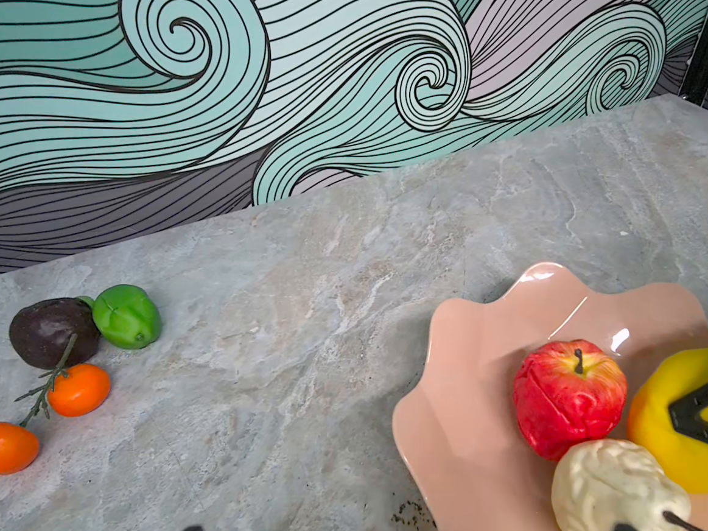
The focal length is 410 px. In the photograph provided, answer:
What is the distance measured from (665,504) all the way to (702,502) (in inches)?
3.42

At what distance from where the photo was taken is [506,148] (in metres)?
0.594

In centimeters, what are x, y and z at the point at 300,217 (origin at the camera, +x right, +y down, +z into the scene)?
(-6.3, -5.4, 54.0)

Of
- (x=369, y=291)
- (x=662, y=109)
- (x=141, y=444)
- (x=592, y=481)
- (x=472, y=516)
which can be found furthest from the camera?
(x=662, y=109)

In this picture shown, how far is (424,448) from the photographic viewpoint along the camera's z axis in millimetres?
240

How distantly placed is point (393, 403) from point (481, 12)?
49.0cm

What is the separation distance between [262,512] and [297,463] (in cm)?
3.7

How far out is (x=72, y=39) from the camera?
18.70 inches

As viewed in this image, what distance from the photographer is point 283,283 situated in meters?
0.454

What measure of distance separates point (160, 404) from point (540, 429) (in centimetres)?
30.8

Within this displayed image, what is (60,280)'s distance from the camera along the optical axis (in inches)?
20.38

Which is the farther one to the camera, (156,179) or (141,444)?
(156,179)

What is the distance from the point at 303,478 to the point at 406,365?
0.118 metres

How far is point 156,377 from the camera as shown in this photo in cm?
38.8

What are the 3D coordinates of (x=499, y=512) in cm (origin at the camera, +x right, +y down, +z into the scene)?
(9.1, 14.4, 23.3)

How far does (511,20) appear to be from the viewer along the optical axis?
563mm

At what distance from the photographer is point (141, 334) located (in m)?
0.395

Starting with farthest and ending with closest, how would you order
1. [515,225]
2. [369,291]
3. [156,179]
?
[156,179], [515,225], [369,291]

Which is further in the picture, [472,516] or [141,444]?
[141,444]

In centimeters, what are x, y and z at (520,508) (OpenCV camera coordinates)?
(10.6, 14.5, 23.7)

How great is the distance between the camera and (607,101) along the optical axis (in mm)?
661

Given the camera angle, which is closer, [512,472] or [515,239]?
[512,472]

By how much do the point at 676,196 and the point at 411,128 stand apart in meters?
0.353
